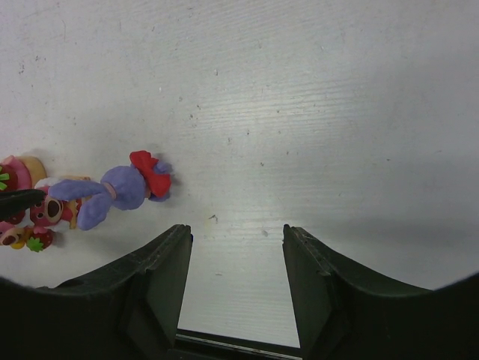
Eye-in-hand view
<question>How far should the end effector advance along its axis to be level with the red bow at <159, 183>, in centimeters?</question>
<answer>6.7</answer>
